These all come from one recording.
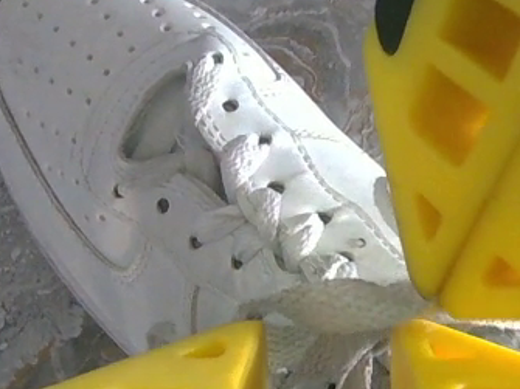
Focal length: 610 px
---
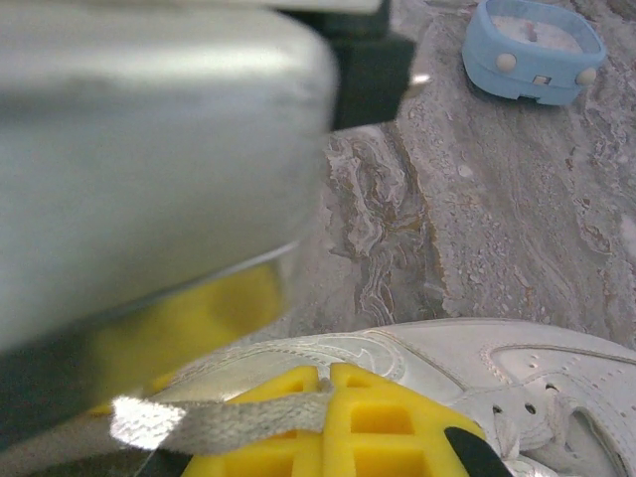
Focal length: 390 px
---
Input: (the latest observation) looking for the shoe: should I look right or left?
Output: Right.
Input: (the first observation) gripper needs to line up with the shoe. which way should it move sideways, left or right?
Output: Left.
